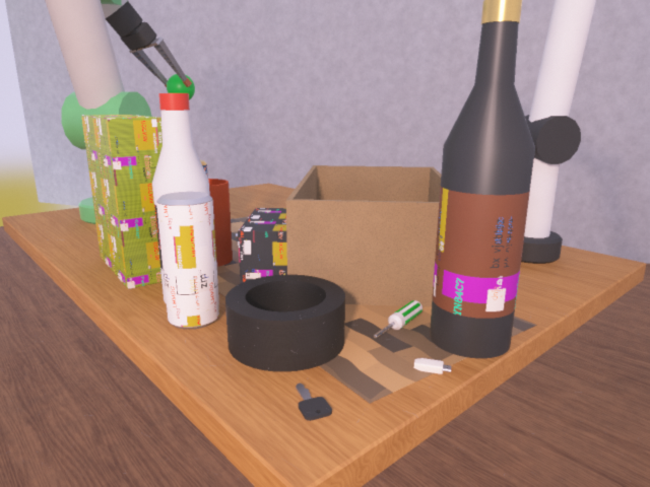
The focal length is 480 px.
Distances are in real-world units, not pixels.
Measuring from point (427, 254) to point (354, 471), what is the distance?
0.268 metres

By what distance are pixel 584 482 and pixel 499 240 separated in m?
1.368

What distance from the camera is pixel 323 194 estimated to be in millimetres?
814

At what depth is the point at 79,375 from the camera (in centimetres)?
193.7

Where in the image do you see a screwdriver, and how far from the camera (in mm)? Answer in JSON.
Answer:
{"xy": [402, 317], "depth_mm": 485}

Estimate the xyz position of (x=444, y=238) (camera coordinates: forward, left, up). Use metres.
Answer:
(0.428, -0.106, 0.004)

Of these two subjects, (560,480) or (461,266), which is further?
(560,480)

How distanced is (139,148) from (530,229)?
54.0 cm

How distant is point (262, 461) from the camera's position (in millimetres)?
312

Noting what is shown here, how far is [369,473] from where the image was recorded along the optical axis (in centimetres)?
32.9

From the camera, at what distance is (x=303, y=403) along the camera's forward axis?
365mm

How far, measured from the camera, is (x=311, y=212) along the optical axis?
0.522 metres

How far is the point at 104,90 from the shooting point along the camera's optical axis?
850mm

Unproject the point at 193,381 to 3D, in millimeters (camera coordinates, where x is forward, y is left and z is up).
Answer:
(397, 109, -115)

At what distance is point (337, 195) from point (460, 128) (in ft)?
1.382

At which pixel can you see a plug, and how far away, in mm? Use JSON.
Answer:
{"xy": [431, 365], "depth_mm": 409}

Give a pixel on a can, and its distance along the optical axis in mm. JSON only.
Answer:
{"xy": [189, 259], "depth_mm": 464}

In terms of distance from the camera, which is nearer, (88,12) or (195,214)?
(195,214)

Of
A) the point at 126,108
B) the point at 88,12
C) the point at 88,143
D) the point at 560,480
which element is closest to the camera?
the point at 88,143

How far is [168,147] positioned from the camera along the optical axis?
50.5 centimetres

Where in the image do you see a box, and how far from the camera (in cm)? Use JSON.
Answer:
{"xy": [125, 193], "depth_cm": 56.4}
